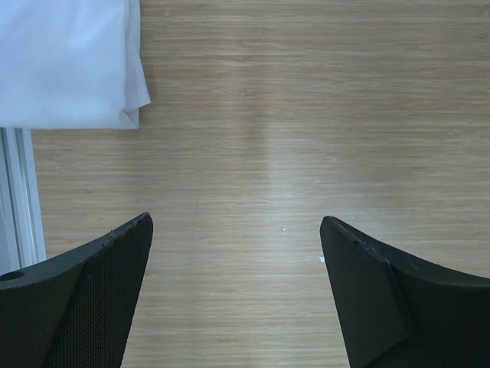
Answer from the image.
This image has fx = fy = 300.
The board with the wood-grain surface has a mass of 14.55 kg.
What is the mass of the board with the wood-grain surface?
The board has a mass of 14.55 kg.
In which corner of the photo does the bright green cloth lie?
The cloth is white; upper left.
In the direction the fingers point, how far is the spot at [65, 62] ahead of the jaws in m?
0.195 meters
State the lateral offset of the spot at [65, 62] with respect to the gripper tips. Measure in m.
0.169 meters to the left
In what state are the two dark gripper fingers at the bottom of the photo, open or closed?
Open.
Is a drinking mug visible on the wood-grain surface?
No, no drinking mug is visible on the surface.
